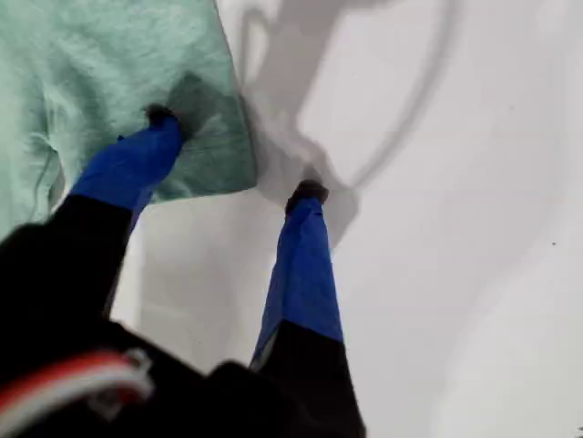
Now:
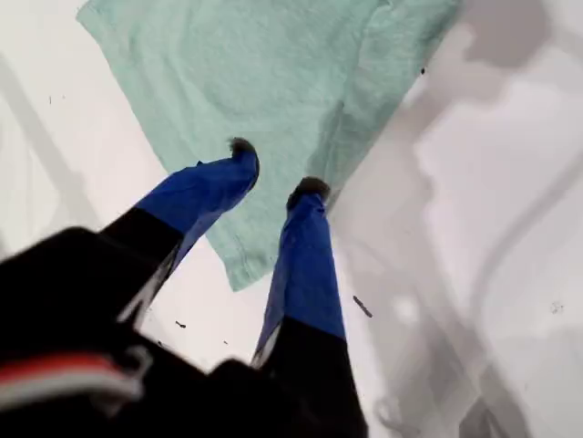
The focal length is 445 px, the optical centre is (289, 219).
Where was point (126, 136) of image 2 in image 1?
out of view
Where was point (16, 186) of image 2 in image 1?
out of view
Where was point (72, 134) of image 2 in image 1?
out of view
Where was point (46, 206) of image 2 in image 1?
out of view
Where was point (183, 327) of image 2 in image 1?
out of view
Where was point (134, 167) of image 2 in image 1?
out of view
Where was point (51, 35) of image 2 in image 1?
out of view
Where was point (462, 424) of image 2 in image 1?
out of view
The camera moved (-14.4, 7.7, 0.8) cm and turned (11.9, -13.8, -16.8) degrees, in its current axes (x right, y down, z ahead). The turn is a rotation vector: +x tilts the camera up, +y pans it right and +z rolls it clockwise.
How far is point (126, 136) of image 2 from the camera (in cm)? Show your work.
In image 1: out of view, so can't triangulate
Depth ≈ 36.2 cm
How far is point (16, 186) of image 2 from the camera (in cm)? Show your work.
In image 1: out of view, so can't triangulate
Depth ≈ 44.7 cm
